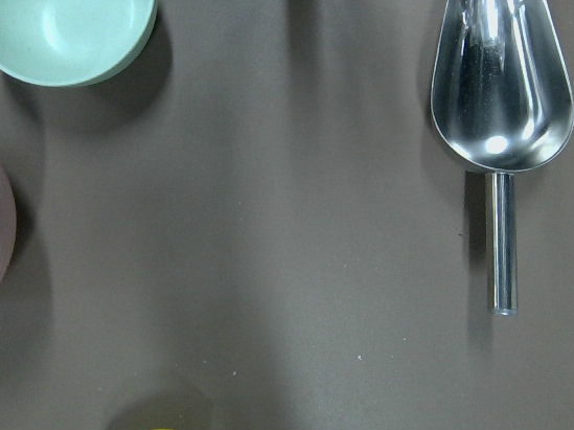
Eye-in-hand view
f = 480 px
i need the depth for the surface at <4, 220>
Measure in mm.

312 millimetres

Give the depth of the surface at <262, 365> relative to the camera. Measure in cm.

37.6 centimetres

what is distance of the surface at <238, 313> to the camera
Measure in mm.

376 millimetres

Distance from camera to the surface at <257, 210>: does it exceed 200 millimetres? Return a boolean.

true

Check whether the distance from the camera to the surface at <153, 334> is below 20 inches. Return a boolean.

true

